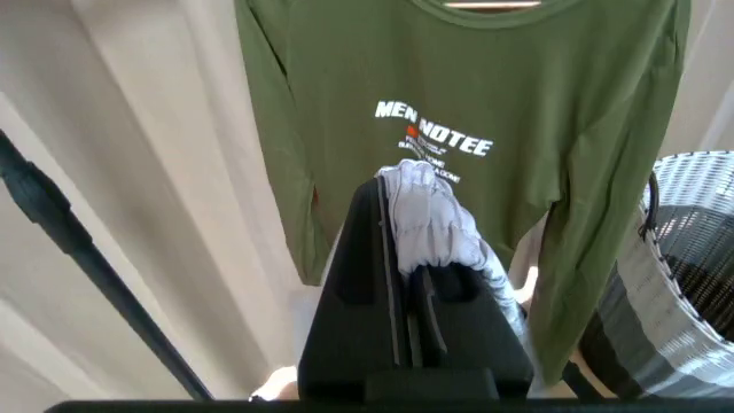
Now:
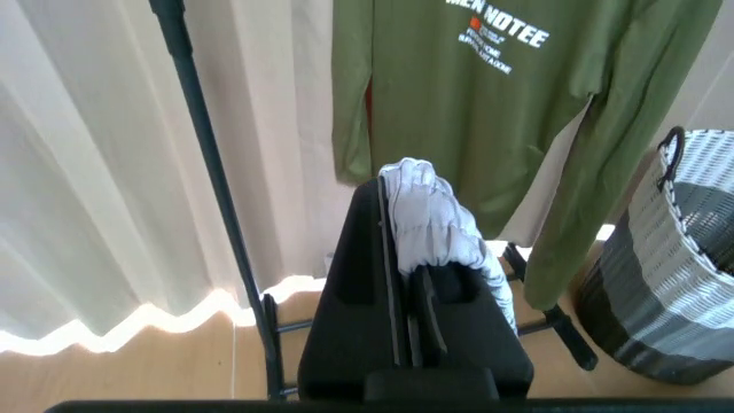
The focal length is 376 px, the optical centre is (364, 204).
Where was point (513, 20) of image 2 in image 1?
[451, 132]
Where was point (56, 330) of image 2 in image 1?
out of view
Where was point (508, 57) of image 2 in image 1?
[454, 167]
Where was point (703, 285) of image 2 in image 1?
[710, 351]
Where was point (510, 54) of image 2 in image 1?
[456, 164]
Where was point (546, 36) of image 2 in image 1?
[490, 144]
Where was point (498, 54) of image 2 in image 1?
[442, 164]
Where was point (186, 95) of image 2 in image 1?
[97, 282]
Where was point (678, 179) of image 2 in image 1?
[657, 204]
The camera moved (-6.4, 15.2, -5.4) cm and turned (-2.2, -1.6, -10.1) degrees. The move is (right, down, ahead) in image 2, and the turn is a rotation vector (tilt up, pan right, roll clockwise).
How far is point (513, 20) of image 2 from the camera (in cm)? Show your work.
Same point in image 1: (451, 132)
Lens distortion: small
Corrected for the turn = (451, 132) rotated by (2.2, 1.6, 10.1) degrees = (476, 134)
Shift in y = 134 - 20 = 114 px
Pixels from centre = 134 - 204 = -70 px
Depth = (focal length * move down - pixels from centre * move ahead) / shift = (376 * 15.2 - (-70) * (-5.4)) / 114 = (5715.2 - 378) / 114 = 5337.2 / 114 = 46.8 cm
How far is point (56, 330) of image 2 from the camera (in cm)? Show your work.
Same point in image 1: out of view, so can't triangulate
Estimated depth ~ 100.2 cm
